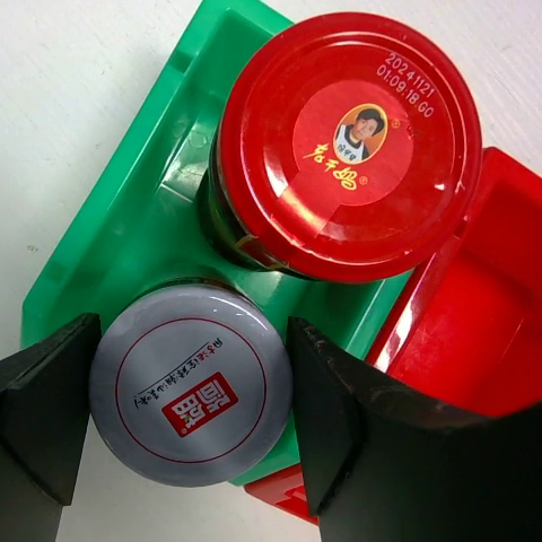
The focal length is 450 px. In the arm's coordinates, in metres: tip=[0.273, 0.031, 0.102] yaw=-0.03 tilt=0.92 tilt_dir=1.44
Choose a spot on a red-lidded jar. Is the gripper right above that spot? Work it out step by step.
Red-lidded jar: pixel (342, 177)
Spot straight below the gripper: (193, 325)
Offset right in the image ≈ 0.031 m
Offset up in the image ≈ 0.039 m
Image right, in the arm's axes = (cos(yaw), sin(yaw)) = (cos(-0.03), sin(-0.03)) = (1.000, -0.030)
Image up, in the arm's axes = (-sin(yaw), cos(yaw)) = (0.030, 1.000)
Move = offset right * image right + offset up * image up = 0.031 * (1.000, -0.030) + 0.039 * (0.030, 1.000) = (0.032, 0.038) m
New position = tip + move = (0.273, 0.031) + (0.032, 0.038) = (0.305, 0.069) m
Length of the move = sqrt(0.032^2 + 0.038^2) = 0.050 m
Lined up (within 0.02 m)? 0.050 >= 0.02, so no
